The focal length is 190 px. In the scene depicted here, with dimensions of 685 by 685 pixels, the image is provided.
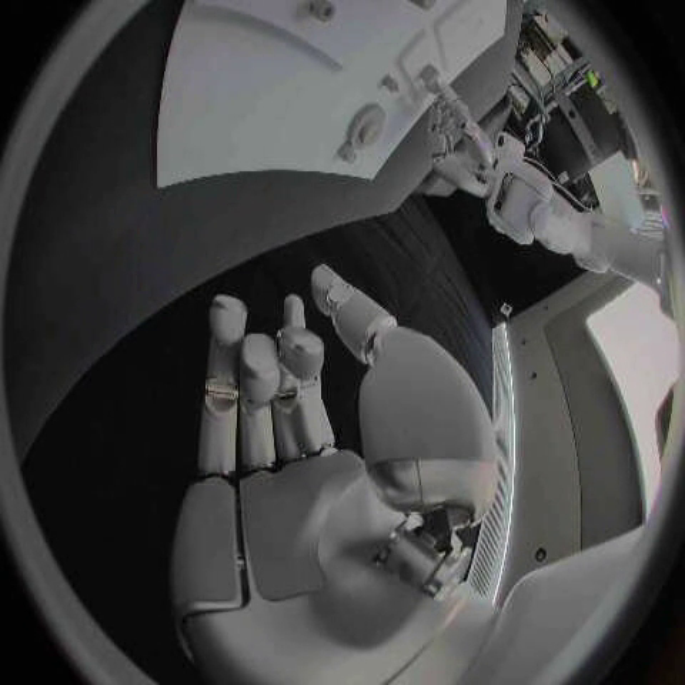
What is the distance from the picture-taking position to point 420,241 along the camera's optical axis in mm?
1854

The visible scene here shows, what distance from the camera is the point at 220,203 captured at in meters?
0.167

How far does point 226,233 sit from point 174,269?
75 mm

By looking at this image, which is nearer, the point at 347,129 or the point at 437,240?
the point at 347,129

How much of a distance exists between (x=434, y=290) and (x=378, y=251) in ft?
2.506

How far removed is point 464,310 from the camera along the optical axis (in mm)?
2125

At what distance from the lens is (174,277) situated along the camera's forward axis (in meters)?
0.185

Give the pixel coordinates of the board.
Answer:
(257,100)

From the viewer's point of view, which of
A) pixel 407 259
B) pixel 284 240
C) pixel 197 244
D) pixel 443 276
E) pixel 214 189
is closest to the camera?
pixel 214 189

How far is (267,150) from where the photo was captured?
6.00 inches

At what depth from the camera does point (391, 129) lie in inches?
9.54

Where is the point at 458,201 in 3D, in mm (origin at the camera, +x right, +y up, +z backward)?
(1808, 1648, -2217)

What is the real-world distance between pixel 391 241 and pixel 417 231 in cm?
62.6

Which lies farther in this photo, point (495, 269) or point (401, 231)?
point (495, 269)

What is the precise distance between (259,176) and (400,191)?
598mm

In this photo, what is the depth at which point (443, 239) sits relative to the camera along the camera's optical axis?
7.706 feet

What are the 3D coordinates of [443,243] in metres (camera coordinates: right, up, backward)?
(1.475, 1.083, -2.291)

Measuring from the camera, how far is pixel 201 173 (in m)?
0.118
